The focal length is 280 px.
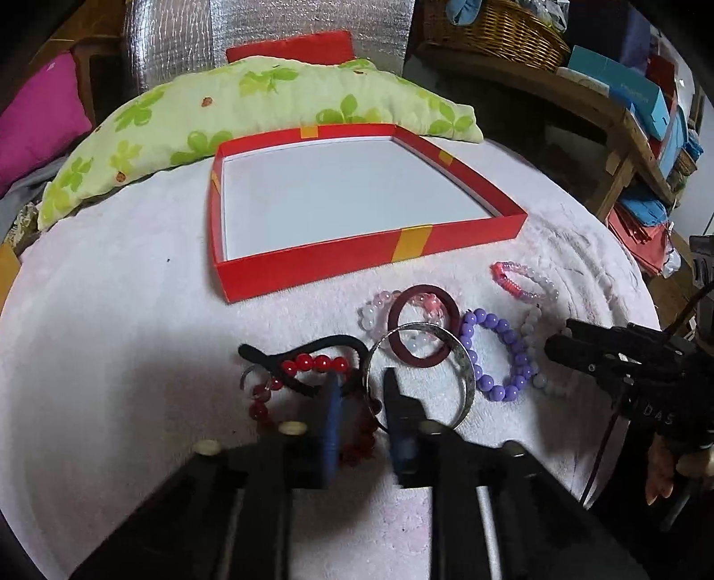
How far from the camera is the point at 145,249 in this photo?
18.8 centimetres

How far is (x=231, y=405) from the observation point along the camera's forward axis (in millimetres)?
123

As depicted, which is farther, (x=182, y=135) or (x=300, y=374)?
(x=182, y=135)

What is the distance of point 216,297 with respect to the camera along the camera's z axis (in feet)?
0.54

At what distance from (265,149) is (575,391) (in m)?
0.42

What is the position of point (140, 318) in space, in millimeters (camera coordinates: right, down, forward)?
(-149, 8, 145)

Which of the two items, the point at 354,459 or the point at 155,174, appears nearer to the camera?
the point at 354,459

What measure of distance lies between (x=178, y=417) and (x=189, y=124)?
0.39 m

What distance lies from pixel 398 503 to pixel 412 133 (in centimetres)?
41.8

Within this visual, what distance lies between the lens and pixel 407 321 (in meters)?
0.16

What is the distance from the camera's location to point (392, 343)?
0.15 metres

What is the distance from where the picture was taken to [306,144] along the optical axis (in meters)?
0.32

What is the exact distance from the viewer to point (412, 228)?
16.9 cm

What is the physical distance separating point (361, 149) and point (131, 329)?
33.4 centimetres

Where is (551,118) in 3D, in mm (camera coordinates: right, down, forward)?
(648, -626, 567)

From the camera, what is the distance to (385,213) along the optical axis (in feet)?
0.75

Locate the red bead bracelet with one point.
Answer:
(357, 441)

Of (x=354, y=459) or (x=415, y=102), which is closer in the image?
(x=354, y=459)
